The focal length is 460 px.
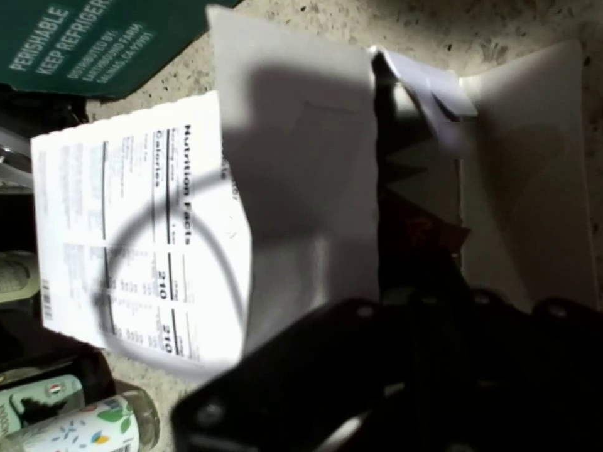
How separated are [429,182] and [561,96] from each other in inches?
2.12

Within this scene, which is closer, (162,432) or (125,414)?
(162,432)

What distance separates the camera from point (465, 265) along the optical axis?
17.1 centimetres

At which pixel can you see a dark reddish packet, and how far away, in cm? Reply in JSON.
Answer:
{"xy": [454, 237], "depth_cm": 16.9}

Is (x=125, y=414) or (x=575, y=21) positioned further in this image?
(x=125, y=414)

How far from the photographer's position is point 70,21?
9.32 inches

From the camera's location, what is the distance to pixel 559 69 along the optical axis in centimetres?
15.2

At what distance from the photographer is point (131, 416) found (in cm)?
33.6

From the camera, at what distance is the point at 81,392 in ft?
1.215

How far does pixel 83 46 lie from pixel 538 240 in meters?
0.248

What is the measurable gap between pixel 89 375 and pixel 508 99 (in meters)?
0.364

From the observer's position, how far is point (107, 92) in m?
0.317

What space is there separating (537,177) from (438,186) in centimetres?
3.5

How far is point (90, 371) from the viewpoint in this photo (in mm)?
381

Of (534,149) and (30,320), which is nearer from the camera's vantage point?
(534,149)

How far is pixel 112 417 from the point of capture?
32.8cm

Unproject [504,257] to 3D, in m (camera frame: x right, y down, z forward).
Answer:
(0.075, 0.011, 0.164)

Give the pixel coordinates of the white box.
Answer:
(144,231)

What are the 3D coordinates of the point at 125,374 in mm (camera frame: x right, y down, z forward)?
(-137, 117, 375)
